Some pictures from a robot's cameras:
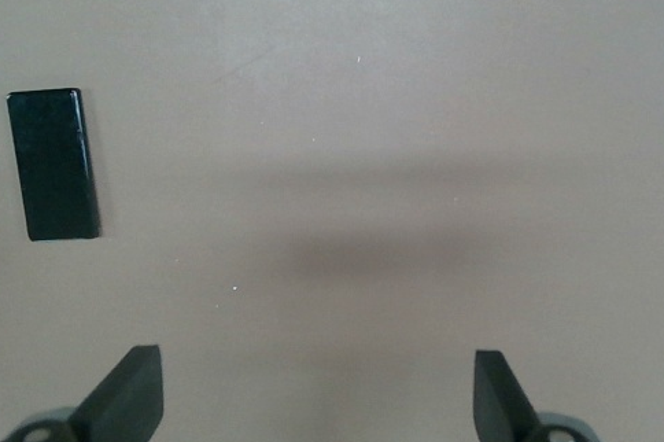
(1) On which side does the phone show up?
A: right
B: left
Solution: B
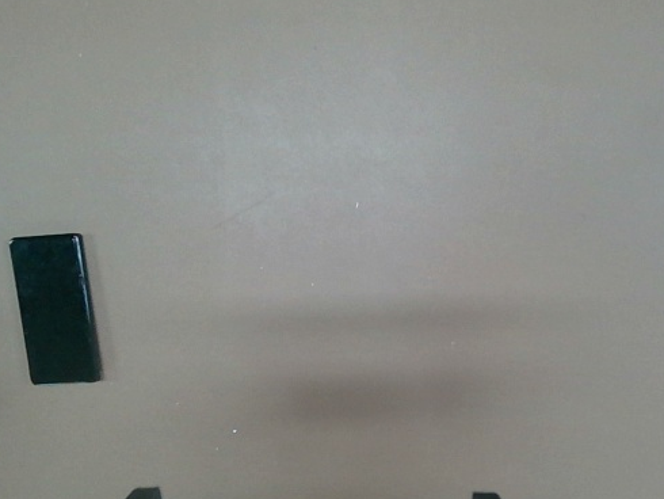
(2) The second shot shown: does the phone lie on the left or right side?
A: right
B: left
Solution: B
